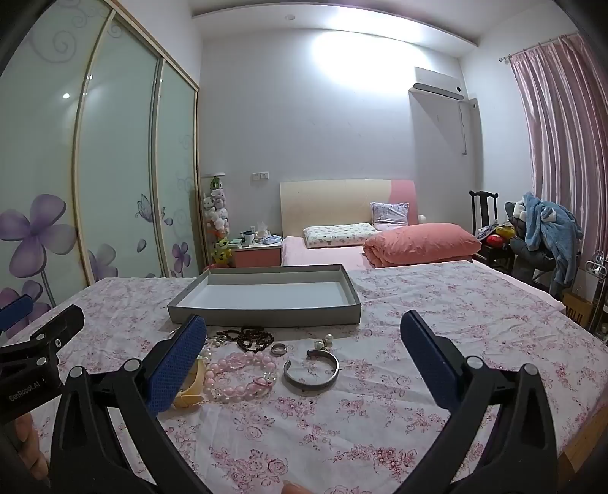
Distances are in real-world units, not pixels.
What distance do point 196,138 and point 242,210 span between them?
0.99 m

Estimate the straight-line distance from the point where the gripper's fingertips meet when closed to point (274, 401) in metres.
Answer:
0.15

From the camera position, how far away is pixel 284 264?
1.70 metres

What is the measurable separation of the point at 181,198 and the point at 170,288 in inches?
67.35

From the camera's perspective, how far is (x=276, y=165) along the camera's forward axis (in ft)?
7.62

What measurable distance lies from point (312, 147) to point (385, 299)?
2196mm

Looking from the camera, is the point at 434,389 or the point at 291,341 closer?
the point at 434,389

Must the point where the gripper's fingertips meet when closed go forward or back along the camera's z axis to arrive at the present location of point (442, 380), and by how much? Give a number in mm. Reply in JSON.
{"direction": "back", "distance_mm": 68}

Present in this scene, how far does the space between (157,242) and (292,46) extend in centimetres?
255.8

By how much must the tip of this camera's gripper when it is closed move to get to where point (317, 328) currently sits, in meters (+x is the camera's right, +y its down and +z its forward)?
(0.020, 0.089, 0.217)

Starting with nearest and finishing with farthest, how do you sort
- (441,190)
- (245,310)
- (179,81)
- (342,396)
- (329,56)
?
(342,396)
(245,310)
(179,81)
(329,56)
(441,190)

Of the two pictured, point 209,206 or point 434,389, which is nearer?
point 434,389

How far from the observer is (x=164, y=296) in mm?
471

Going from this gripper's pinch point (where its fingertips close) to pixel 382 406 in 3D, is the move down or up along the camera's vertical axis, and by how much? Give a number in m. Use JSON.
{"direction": "down", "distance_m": 0.125}

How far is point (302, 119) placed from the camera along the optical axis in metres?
2.23

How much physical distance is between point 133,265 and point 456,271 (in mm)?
1647

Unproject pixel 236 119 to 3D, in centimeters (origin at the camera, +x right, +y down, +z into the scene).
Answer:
(-72.3, -136.4, 218.7)

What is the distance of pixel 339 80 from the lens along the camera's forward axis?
2137 mm

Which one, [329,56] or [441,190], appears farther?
[441,190]

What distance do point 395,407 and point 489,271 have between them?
52.4cm

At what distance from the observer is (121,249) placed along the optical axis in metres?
1.09

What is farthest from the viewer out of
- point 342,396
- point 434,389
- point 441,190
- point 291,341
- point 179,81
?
point 441,190

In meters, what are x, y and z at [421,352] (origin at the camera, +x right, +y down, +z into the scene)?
(0.047, 0.042, 0.079)

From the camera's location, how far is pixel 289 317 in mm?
347

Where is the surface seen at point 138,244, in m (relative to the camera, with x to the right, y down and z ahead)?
(-1.106, -0.018, 1.289)

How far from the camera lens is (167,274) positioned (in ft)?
5.28

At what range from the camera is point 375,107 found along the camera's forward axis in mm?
2227
